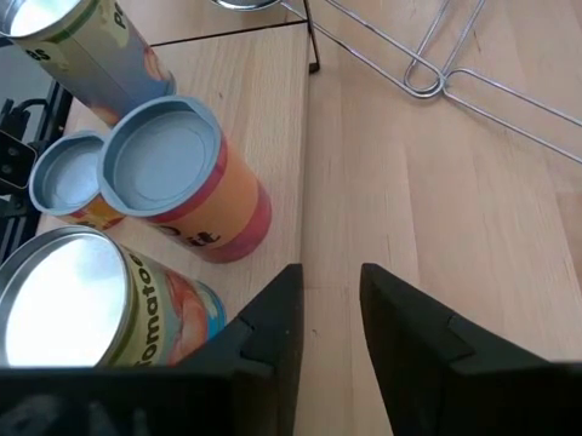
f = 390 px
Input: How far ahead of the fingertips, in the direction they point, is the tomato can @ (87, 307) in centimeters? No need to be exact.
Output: 3 cm.
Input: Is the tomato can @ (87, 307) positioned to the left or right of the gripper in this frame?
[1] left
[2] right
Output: [1]
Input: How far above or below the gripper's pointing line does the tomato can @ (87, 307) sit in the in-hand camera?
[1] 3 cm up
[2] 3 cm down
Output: [2]
